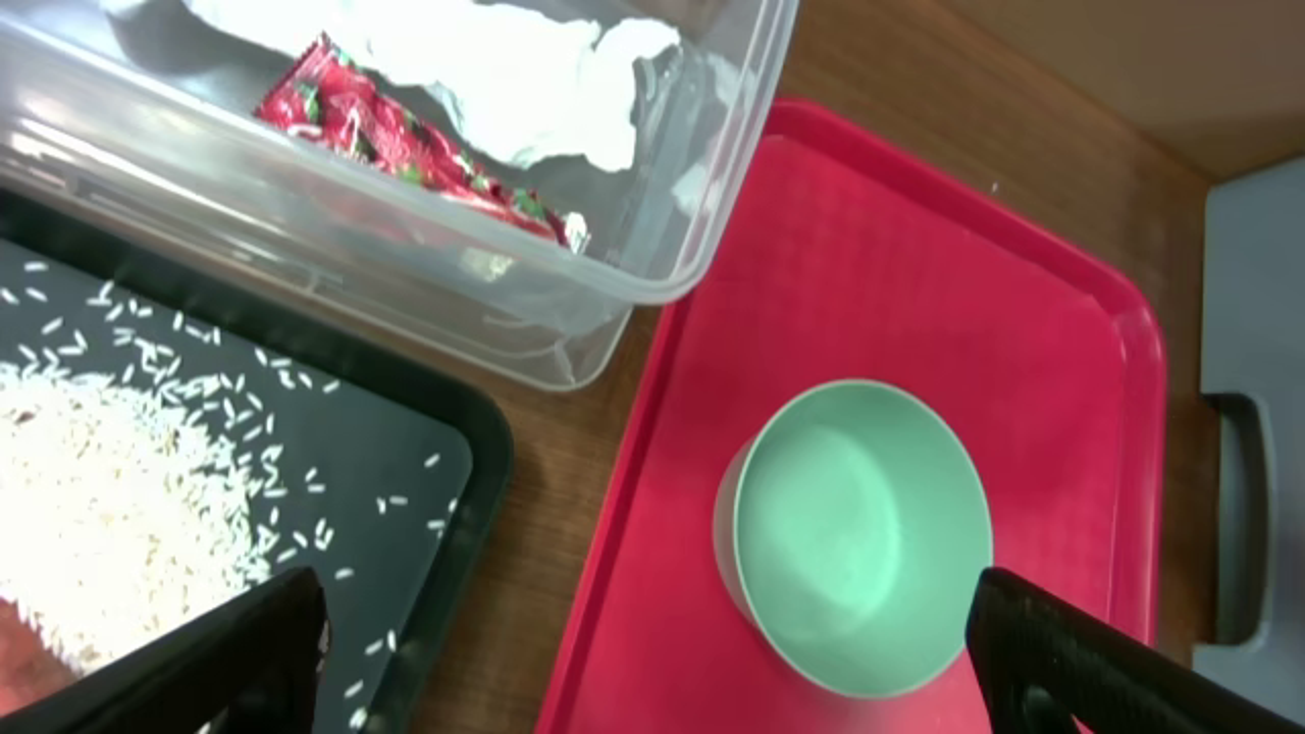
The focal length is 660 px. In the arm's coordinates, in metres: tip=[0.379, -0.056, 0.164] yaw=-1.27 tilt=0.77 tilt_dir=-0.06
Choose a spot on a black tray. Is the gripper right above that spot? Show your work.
Black tray: at (363, 429)
Where the gripper would land: (501, 560)
Error right in the image ≈ -0.054 m
Error up in the image ≈ 0.047 m
Image right, in the arm's axes = (cos(yaw), sin(yaw)) = (cos(-1.27), sin(-1.27)) = (0.296, -0.955)
Image up, in the arm's axes = (-sin(yaw), cos(yaw)) = (0.955, 0.296)
Move = error right × image right + error up × image up = -0.054 × (0.296, -0.955) + 0.047 × (0.955, 0.296) = (0.029, 0.065) m
New position = tip + move = (0.379, -0.056) + (0.029, 0.065) = (0.408, 0.009) m
Length of the move = √(0.029² + 0.065²) = 0.071 m
Lined up (within 0.02 m)? 0.071 ≥ 0.02, so no
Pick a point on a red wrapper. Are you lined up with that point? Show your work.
Red wrapper: at (323, 105)
Where the gripper would land: (501, 560)
Error right in the image ≈ -0.081 m
Error up in the image ≈ 0.167 m
Image right, in the arm's axes = (cos(yaw), sin(yaw)) = (cos(-1.27), sin(-1.27)) = (0.296, -0.955)
Image up, in the arm's axes = (-sin(yaw), cos(yaw)) = (0.955, 0.296)
Move = error right × image right + error up × image up = -0.081 × (0.296, -0.955) + 0.167 × (0.955, 0.296) = (0.136, 0.127) m
New position = tip + move = (0.379, -0.056) + (0.136, 0.127) = (0.515, 0.071) m
Length of the move = √(0.136² + 0.127²) = 0.186 m
Lined up (within 0.02 m)? 0.186 ≥ 0.02, so no
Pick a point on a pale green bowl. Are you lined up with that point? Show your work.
Pale green bowl: at (853, 529)
Where the gripper would land: (501, 560)
Error right in the image ≈ 0.158 m
Error up in the image ≈ 0.014 m
Image right, in the arm's axes = (cos(yaw), sin(yaw)) = (cos(-1.27), sin(-1.27)) = (0.296, -0.955)
Image up, in the arm's axes = (-sin(yaw), cos(yaw)) = (0.955, 0.296)
Move = error right × image right + error up × image up = 0.158 × (0.296, -0.955) + 0.014 × (0.955, 0.296) = (0.060, -0.147) m
New position = tip + move = (0.379, -0.056) + (0.060, -0.147) = (0.439, -0.203) m
Length of the move = √(0.060² + (-0.147)²) = 0.159 m
Lined up (within 0.02 m)? 0.159 ≥ 0.02, so no
